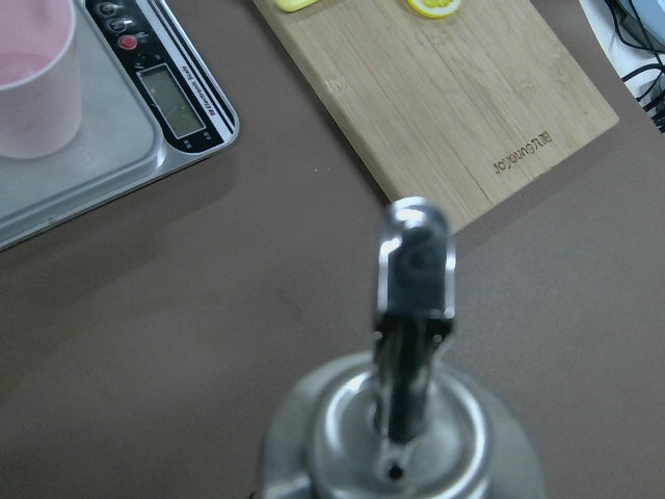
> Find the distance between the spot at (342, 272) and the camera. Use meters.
0.339
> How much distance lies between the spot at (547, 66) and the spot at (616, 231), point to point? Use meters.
0.158
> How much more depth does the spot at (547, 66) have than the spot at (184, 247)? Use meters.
0.113
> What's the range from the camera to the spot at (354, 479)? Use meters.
0.156
